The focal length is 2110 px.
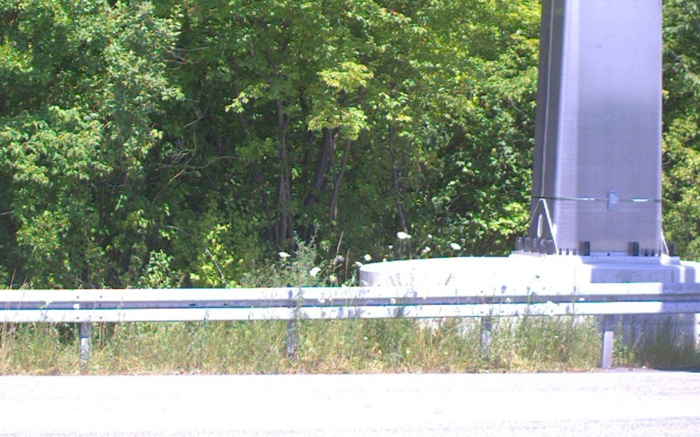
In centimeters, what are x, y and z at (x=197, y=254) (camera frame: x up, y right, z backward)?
(-41, -175, -2435)

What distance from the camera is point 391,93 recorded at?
24.1 metres

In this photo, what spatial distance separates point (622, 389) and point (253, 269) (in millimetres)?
6408

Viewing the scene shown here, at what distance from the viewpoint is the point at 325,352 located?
811 inches

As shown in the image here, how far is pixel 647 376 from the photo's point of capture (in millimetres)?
20357

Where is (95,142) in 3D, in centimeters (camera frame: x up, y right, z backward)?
(77, -260, -2156)

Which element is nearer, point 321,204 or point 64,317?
point 64,317

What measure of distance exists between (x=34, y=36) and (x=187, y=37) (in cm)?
162

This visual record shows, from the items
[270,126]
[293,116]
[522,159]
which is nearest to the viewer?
[270,126]

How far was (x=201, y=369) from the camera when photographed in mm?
20254

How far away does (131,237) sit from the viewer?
24.2 m

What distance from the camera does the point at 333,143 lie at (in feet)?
85.8

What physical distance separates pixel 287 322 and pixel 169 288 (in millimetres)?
3131

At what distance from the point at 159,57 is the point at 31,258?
130 inches

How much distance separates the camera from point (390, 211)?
2561cm

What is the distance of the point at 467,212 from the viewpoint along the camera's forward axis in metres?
30.6

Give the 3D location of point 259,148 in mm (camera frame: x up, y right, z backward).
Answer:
(922, -1199, -27866)

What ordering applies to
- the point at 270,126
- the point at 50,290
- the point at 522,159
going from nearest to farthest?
the point at 50,290 → the point at 270,126 → the point at 522,159

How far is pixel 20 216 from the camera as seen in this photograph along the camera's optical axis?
22990mm

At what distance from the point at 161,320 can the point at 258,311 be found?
0.95 metres

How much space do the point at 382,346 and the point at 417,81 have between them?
191 inches

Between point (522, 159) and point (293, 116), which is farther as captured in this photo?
point (522, 159)

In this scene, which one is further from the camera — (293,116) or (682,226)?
(293,116)
